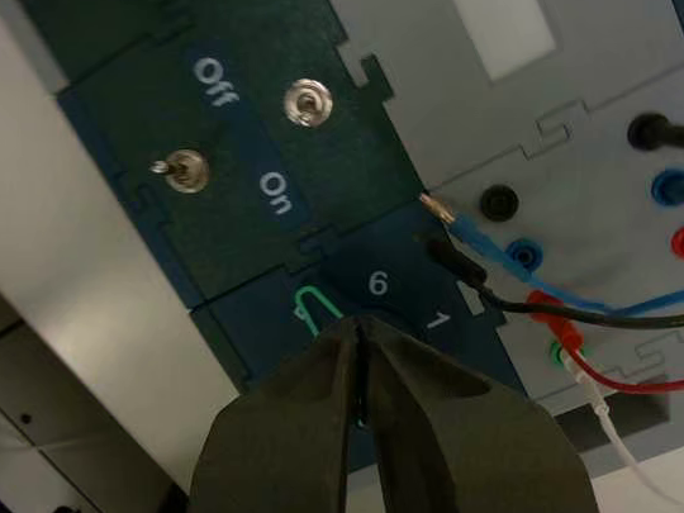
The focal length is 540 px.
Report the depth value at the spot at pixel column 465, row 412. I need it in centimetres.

approx. 8.4 cm

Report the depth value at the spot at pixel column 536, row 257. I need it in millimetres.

approx. 205 mm

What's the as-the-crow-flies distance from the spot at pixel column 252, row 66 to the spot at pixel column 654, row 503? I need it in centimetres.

approx. 35.1 cm

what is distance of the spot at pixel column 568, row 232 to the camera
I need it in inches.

approx. 8.0 in

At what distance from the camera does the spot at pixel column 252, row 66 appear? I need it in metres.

approx. 0.193 m

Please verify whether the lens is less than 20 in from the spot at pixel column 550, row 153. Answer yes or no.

yes

